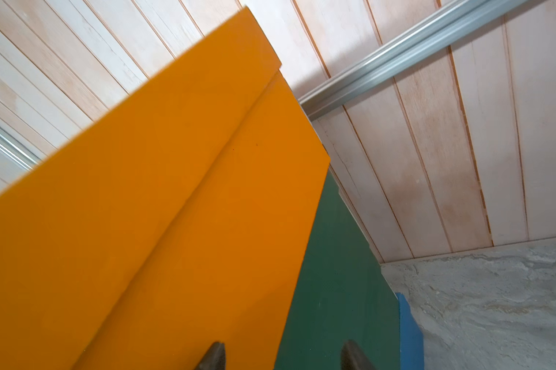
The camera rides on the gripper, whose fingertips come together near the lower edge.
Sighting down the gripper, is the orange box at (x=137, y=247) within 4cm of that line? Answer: No.
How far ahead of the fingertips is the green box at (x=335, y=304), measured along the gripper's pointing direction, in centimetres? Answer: 9.1cm.
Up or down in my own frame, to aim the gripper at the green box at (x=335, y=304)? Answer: Down.
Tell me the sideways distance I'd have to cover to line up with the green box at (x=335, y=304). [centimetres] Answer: Right: 4.0cm.
